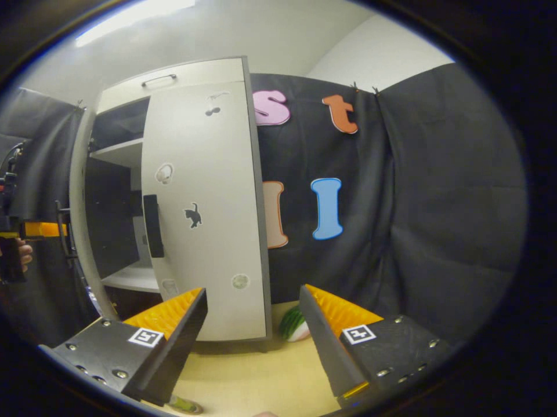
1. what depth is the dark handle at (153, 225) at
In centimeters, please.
31.5 centimeters
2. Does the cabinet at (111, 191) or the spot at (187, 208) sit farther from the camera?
The cabinet at (111, 191)
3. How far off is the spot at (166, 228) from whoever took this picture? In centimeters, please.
35.5 centimeters
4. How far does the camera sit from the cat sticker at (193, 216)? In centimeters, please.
36.9 centimeters
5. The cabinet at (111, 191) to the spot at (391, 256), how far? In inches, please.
55.1 inches
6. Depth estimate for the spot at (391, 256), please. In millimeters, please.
928 millimeters
